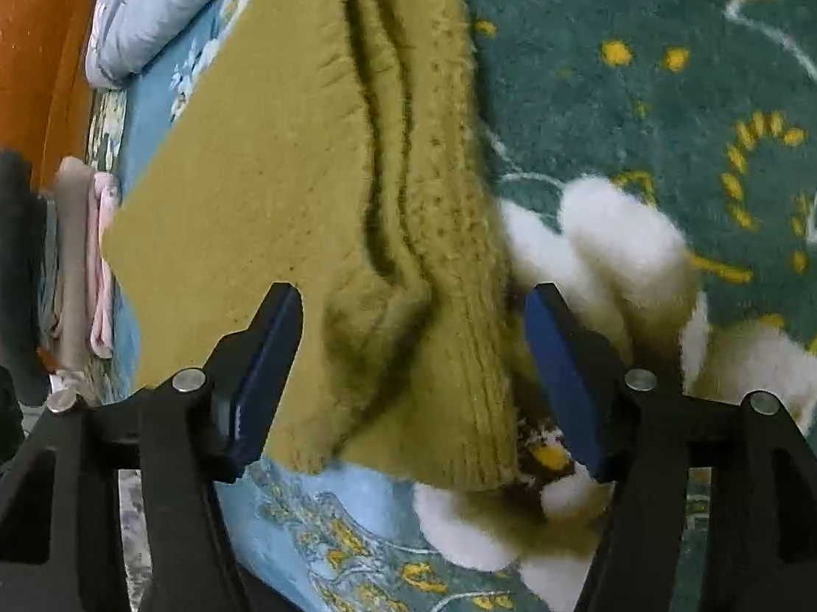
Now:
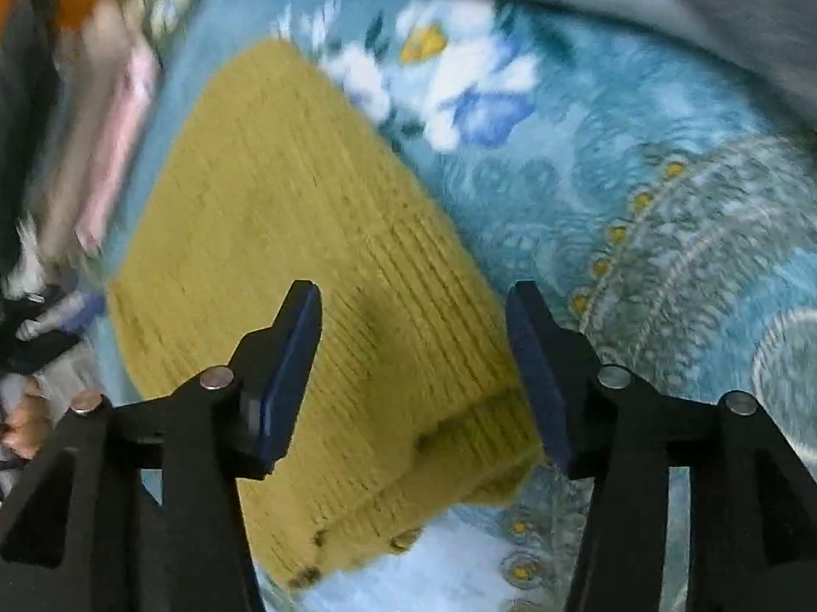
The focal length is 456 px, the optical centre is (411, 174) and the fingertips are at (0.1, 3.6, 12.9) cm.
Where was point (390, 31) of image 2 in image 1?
[218, 20]
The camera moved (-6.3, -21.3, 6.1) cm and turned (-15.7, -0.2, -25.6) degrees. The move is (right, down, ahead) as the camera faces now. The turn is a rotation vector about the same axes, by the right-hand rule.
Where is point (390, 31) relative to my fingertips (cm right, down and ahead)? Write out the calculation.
In image 1: (218, 20)
Lens distortion: too large to triangulate
Estimated depth ≈ 25.5 cm
Right of the camera ≈ -1.2 cm
Down from the camera ≈ -8.3 cm
Offset = (right, down, depth) − fingertips = (-1.2, -8.3, 25.5) − (0.1, 3.6, 12.9) = (-1.3, -11.9, 12.6) cm
Would closing now pinch that exact spot? no
